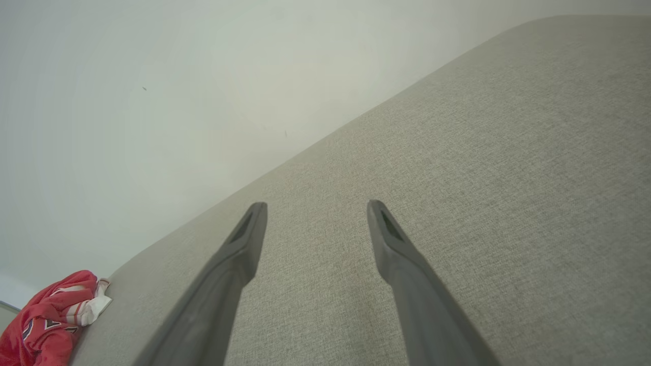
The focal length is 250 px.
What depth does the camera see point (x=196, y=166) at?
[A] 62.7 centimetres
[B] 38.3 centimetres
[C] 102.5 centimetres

A

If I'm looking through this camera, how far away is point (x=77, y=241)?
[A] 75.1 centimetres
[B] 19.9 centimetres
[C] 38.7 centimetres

A

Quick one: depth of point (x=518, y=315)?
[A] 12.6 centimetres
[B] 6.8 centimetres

A

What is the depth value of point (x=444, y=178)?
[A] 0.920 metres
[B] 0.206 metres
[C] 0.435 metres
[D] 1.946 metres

B

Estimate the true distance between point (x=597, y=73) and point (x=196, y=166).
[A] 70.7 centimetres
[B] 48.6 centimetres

A

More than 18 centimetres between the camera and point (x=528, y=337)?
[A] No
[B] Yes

A

